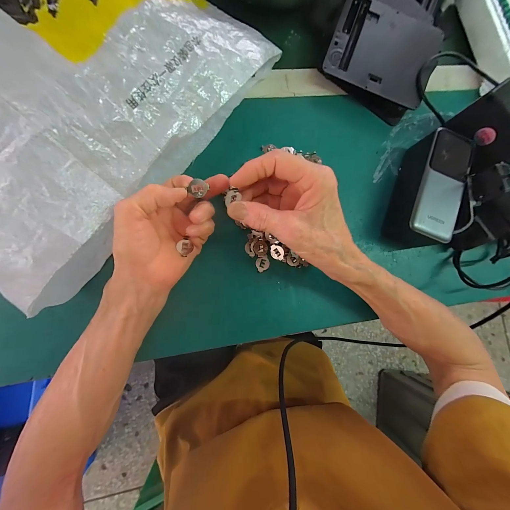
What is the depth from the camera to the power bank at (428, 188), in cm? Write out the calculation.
Edge pixels: (445, 127), (411, 248)
Actual span parallel to the image plane: about 15.3 cm
Span in pixels = sqrt((445 - 411)^2 + (248 - 127)^2) = 126 px
Focal length: about 230 px
Depth = focal length * actual span / span in pixels = 230 * 15.3 / 126 = 27.9 cm
